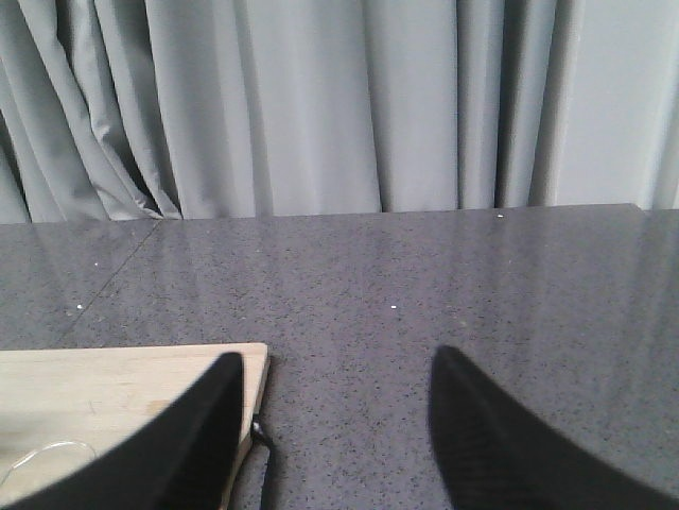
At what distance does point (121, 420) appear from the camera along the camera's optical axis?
1.265 feet

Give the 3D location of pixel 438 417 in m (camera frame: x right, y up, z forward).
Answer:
(0.020, -0.037, 0.111)

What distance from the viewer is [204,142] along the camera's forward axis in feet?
2.372

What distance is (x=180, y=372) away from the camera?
0.430m

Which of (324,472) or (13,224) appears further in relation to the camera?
(13,224)

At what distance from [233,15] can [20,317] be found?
0.425 meters

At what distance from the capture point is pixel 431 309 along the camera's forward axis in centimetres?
52.4

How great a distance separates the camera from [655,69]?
63.8 cm

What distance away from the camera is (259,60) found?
0.672 metres

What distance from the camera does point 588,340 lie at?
1.531ft

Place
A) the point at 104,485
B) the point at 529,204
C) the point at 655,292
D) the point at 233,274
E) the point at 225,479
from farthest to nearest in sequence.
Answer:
1. the point at 529,204
2. the point at 233,274
3. the point at 655,292
4. the point at 225,479
5. the point at 104,485

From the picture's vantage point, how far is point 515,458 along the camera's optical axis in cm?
7.4

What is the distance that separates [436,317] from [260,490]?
0.784 ft

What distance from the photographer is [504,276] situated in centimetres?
57.4

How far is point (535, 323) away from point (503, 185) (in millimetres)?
294

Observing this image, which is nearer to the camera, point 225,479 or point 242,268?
point 225,479

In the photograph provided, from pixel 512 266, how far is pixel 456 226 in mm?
122

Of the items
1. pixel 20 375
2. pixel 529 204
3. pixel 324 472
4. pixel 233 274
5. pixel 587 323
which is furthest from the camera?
pixel 529 204

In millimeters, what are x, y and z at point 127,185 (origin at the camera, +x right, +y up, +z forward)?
(-303, 82, 734)

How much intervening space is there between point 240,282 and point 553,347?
0.334 m

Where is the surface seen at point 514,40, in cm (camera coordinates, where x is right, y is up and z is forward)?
(21.0, 25.0, 64.6)

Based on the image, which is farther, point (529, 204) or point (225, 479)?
point (529, 204)

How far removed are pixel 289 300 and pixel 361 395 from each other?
6.50 inches
